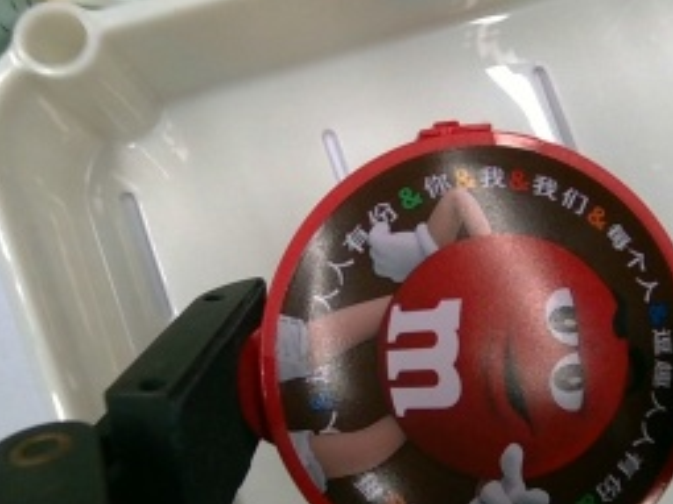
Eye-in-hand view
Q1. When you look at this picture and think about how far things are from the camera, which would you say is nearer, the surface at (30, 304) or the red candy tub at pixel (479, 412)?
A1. red candy tub at pixel (479, 412)

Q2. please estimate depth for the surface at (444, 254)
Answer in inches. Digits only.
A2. 3.0

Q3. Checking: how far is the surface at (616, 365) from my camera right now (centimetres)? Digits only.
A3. 7.4

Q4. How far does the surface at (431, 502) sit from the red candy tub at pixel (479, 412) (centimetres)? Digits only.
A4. 1.4

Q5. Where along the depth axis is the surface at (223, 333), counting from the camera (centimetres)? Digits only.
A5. 8.3

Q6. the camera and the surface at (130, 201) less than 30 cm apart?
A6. yes

